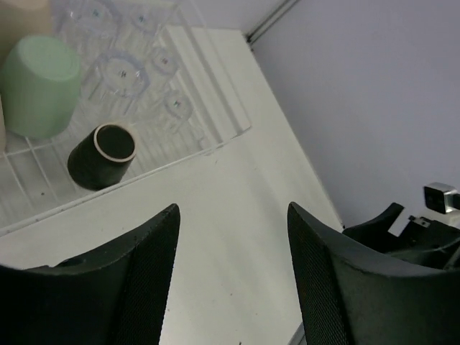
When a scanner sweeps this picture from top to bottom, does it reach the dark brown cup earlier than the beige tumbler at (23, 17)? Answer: no
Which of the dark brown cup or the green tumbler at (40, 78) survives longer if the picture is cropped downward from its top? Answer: the dark brown cup
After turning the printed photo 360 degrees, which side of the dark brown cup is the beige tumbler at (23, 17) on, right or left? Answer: left
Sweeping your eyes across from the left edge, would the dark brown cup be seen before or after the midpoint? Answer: before
